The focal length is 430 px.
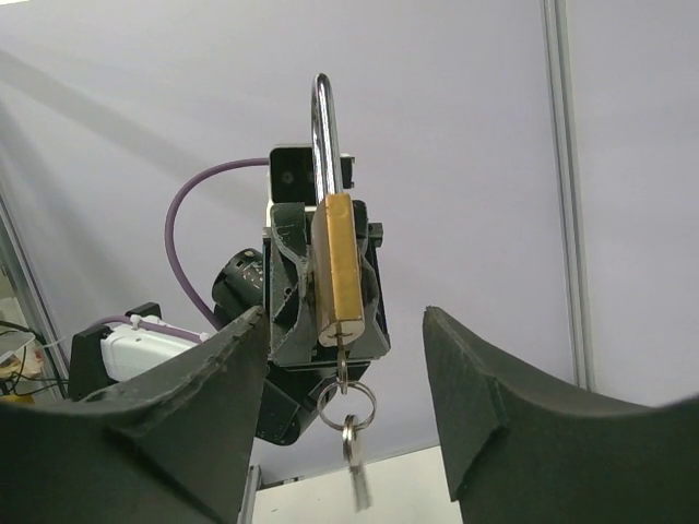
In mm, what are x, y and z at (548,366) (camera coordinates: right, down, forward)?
(429, 220, 918)

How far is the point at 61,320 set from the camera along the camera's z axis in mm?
784

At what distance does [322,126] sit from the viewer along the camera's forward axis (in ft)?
0.546

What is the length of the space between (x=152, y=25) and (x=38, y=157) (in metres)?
0.298

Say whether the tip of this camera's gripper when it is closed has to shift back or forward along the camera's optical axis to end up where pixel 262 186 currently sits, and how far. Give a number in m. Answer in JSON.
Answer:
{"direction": "forward", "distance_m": 0.622}

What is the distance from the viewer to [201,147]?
748mm

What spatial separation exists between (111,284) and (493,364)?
32.88 inches

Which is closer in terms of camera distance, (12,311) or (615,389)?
(12,311)

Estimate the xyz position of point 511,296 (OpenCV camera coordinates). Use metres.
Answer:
(0.330, 0.064, 0.871)

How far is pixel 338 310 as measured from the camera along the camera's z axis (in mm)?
135

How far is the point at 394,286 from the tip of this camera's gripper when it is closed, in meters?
0.695

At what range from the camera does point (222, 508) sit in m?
0.093

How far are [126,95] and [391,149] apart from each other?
469 millimetres

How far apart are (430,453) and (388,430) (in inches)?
4.51

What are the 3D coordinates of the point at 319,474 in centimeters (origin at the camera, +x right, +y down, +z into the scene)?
(-6.6, 43.4, 87.8)

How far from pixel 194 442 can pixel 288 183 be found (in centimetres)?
23.7

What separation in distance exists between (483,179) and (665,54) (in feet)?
1.050

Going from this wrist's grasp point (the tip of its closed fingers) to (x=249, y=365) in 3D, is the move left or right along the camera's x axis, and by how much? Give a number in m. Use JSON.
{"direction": "left", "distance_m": 0.026}

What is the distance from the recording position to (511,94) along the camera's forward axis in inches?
30.83

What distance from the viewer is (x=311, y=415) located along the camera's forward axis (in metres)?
0.352

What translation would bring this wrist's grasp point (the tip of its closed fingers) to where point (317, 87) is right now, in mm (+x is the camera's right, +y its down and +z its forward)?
(-12, -90, 24)

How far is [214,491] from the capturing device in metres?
0.088

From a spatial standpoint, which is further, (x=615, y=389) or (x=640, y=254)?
(x=615, y=389)

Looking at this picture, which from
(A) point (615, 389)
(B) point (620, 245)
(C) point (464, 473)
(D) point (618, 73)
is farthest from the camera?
(A) point (615, 389)

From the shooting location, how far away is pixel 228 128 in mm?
745

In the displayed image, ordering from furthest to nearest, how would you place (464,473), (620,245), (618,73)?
1. (620,245)
2. (618,73)
3. (464,473)

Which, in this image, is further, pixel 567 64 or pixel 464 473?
pixel 567 64
